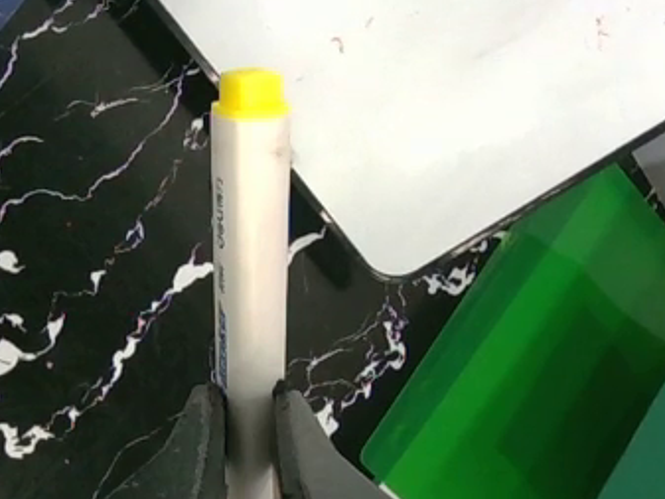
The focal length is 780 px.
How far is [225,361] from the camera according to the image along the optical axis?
0.14 meters

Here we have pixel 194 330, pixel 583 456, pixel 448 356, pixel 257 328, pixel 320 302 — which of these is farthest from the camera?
pixel 583 456

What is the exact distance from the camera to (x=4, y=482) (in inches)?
14.13

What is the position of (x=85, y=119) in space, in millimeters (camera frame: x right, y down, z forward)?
(-130, -68, 400)

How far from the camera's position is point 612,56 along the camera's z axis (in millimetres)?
403

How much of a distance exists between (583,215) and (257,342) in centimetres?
50.1

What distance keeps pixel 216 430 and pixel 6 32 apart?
33.2cm

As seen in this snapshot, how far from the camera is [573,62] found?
0.41m

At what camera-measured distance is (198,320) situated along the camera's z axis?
424 mm

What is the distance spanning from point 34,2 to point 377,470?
0.33 metres

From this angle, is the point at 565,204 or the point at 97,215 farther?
the point at 565,204

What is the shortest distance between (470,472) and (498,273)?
137 mm

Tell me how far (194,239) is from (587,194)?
317 millimetres

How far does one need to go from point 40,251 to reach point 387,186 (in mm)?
190

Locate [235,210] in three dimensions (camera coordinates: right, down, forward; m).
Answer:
(-0.016, -0.006, 0.127)

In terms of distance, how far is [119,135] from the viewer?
40.9 cm

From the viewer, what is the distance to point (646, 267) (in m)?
0.63

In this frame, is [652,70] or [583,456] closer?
[652,70]

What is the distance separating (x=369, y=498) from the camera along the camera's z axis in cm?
9.1

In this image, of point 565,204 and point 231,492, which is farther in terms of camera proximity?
point 565,204

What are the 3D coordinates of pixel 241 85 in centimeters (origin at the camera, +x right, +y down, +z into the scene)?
(-1.5, -2.6, 12.3)

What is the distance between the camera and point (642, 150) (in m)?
0.64

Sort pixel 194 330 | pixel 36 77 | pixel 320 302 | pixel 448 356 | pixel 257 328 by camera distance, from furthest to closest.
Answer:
pixel 448 356
pixel 320 302
pixel 194 330
pixel 36 77
pixel 257 328
